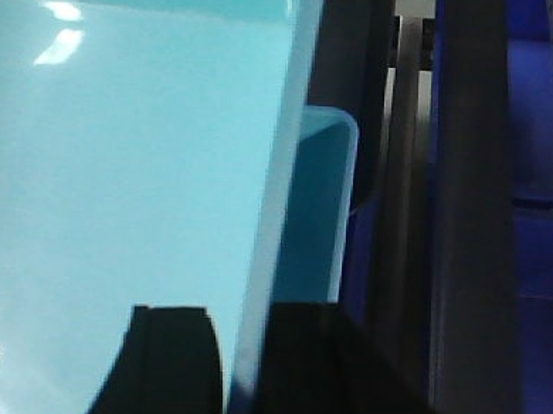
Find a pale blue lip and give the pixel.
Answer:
[348,186]

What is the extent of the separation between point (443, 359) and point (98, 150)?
190 millimetres

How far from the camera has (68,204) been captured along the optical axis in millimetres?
219

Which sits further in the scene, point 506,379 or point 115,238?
point 506,379

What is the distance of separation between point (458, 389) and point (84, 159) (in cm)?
19.5

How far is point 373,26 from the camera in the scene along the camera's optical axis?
49.8 centimetres

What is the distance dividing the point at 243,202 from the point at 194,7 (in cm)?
6.9

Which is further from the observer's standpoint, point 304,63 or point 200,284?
point 200,284

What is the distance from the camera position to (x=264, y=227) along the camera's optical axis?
4.58 inches

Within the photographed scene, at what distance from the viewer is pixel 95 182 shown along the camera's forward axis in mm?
220

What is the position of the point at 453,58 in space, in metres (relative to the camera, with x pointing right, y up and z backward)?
(0.104, 0.088, -0.418)

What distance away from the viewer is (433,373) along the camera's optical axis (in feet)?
1.07

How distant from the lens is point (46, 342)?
0.21 meters

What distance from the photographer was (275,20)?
0.23m

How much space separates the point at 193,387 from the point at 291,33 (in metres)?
0.17

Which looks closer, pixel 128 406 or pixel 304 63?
pixel 128 406

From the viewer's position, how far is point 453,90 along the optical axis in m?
0.41

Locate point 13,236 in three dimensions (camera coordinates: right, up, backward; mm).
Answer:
(-83, -9, -218)
